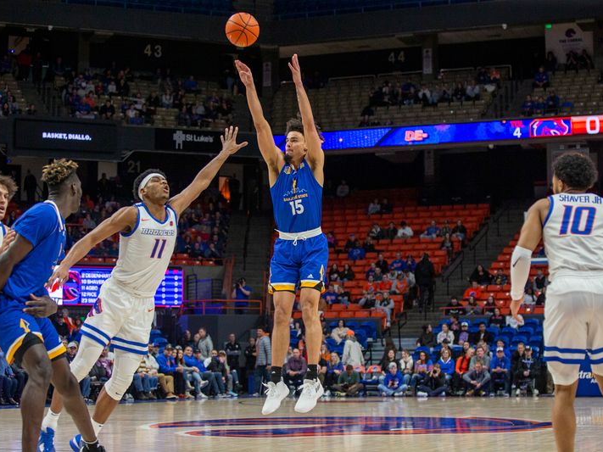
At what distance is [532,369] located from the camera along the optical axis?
22760mm

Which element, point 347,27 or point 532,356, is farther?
point 347,27

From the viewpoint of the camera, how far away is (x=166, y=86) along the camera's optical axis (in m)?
35.6

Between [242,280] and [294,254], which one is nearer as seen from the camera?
[294,254]

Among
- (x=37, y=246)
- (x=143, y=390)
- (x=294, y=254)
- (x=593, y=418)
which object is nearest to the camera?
(x=37, y=246)

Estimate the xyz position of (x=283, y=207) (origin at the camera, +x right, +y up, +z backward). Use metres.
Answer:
(-0.18, 0.19, -9.61)

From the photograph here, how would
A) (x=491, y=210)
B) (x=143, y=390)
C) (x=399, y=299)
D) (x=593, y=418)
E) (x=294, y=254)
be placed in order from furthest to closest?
(x=491, y=210) → (x=399, y=299) → (x=143, y=390) → (x=593, y=418) → (x=294, y=254)

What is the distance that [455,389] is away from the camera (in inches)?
903

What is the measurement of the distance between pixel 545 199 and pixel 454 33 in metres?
29.5

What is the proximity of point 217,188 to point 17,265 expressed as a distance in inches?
1204

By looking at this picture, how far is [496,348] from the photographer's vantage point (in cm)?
2363

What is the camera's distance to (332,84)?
1496 inches

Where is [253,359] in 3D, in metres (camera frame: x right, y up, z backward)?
(-1.28, -3.53, -25.52)

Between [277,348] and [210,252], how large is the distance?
22.4m

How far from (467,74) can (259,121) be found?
1070 inches

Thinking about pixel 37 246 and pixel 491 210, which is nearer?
pixel 37 246

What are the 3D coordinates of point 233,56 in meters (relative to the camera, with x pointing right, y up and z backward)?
(-2.72, 6.81, -38.69)

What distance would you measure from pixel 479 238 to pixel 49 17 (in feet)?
53.9

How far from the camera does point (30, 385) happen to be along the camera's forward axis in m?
7.05

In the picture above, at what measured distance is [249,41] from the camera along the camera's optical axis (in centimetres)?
1665

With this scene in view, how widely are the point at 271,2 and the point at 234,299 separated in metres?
13.1

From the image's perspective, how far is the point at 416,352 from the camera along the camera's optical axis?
79.4 feet

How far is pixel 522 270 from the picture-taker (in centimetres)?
699
